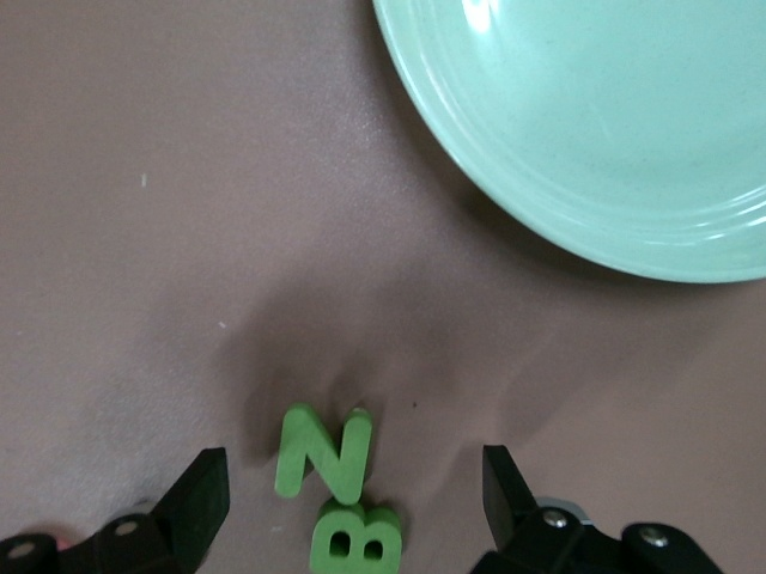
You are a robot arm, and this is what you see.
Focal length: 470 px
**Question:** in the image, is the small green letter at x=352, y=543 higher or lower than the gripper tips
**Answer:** Lower

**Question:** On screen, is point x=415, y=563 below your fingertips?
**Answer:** Yes

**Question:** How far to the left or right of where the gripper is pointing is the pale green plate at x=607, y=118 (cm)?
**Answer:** Right 8.3 centimeters

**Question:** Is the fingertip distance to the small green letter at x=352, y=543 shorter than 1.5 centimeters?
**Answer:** No

